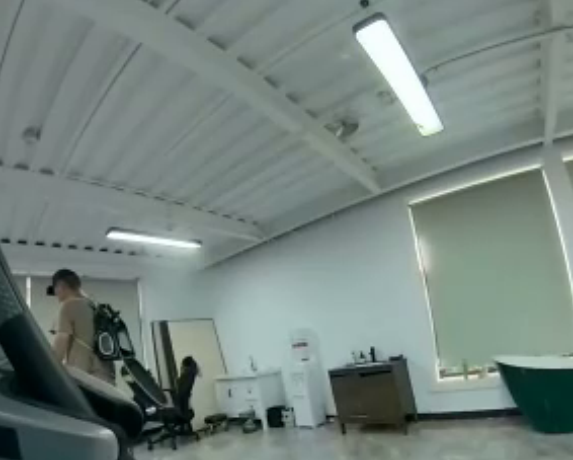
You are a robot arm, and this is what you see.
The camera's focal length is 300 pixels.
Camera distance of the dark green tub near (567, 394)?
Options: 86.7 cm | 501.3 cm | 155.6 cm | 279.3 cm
155.6 cm

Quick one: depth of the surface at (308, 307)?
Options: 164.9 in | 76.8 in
164.9 in

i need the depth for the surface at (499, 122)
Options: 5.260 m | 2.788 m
2.788 m

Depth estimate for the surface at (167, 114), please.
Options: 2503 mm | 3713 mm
2503 mm

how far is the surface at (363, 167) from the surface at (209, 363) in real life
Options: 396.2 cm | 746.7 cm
396.2 cm

